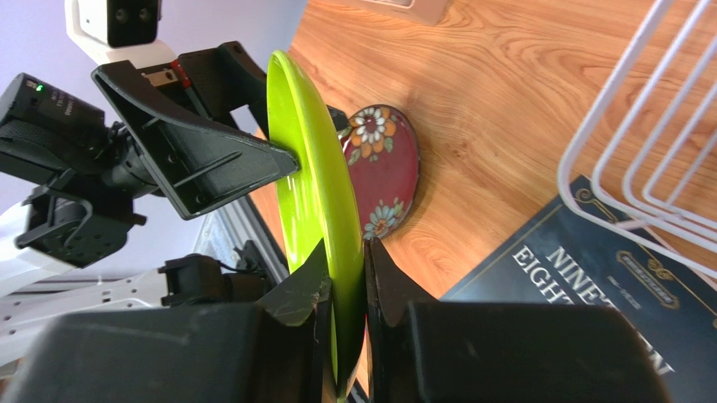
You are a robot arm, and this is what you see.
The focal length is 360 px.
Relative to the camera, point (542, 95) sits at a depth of 11.5 inches.
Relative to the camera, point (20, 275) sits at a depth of 12.5 inches.
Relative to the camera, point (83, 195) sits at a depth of 11.2 inches.
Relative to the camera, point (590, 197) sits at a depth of 9.6 inches.
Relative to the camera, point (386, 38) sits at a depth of 17.4 inches.
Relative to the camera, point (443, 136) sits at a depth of 14.2 inches.
